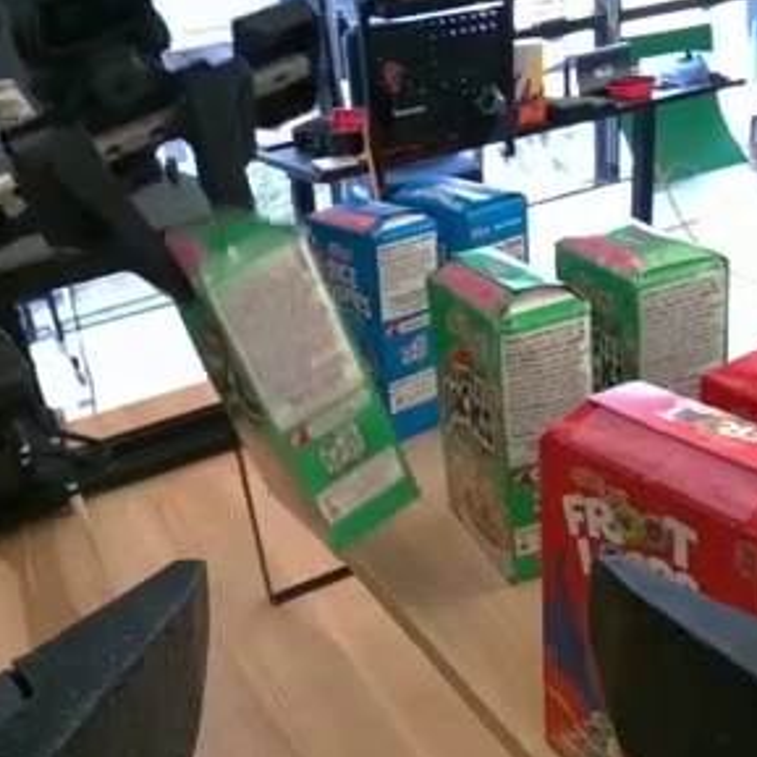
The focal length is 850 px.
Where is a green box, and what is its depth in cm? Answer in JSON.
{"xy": [512, 323], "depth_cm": 31.3}
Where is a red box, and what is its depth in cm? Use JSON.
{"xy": [687, 488], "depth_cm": 20.0}
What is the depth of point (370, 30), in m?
2.172
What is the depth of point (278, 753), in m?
0.494
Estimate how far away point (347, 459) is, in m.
0.316
